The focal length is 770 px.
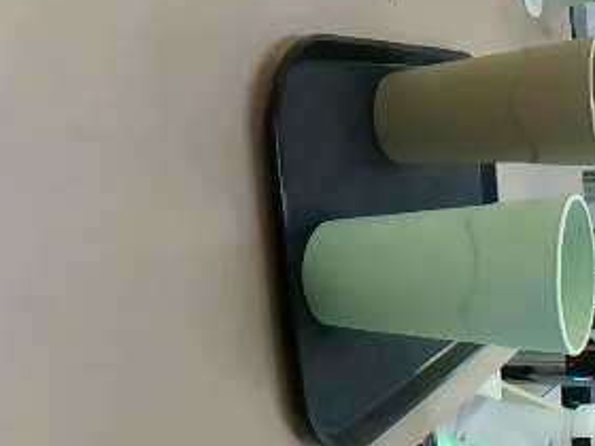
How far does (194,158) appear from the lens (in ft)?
1.251

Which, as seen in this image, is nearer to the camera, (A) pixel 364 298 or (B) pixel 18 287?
(B) pixel 18 287

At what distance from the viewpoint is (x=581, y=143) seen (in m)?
0.447

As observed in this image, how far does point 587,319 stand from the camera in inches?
16.60

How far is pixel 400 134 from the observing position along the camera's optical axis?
0.524 metres

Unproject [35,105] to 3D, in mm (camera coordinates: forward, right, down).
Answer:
(299, -107, -47)

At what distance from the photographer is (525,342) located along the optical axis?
0.386 metres

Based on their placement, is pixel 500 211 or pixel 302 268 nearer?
pixel 500 211

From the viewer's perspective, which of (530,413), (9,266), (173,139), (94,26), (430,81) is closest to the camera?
(9,266)

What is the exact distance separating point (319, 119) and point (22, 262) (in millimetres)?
232

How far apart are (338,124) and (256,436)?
204mm

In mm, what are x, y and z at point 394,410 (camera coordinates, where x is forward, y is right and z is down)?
(533, 67, 134)

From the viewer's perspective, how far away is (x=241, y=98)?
1.354ft

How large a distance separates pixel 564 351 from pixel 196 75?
0.236 metres

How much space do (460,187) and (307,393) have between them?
292 mm

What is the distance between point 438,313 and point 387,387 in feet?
0.523

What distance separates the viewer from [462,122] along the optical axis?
490 millimetres

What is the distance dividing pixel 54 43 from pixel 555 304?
0.262 meters

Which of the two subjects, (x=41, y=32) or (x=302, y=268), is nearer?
(x=41, y=32)

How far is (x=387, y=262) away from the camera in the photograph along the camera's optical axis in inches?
16.59

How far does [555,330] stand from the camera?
36.9 cm

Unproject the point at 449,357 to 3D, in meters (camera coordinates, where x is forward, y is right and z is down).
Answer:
(0.631, 0.126, 0.114)

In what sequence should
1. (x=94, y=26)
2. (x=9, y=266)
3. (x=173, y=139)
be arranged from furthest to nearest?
(x=173, y=139), (x=94, y=26), (x=9, y=266)
